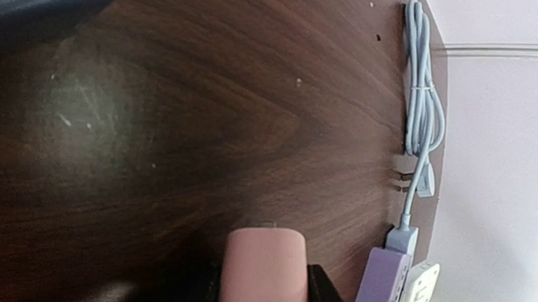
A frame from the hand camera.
In camera terms, does the TCP go up or down to point at the pink socket block at (264,265)? up
what's the in-plane offset to the plug at (422,278) from the tool tip's line right 0.170 m, down 0.172 m
Sideways move to line up with the purple power strip at (388,267), please. right 0.109 m
How far forward is the plug at (422,278), measured from the fingertips along where the gripper points? 0.107 m
How much reach is still needed along the approach axis to get level with the purple power strip at (388,267)? 0.091 m
